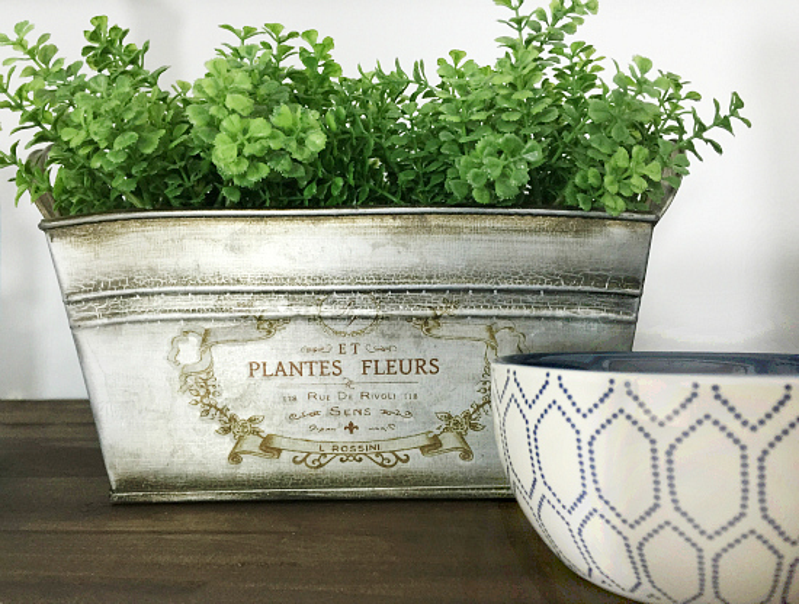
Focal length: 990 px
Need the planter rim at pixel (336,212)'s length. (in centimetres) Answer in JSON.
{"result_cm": 27.0}

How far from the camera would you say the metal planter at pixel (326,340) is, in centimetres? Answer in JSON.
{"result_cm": 43.2}

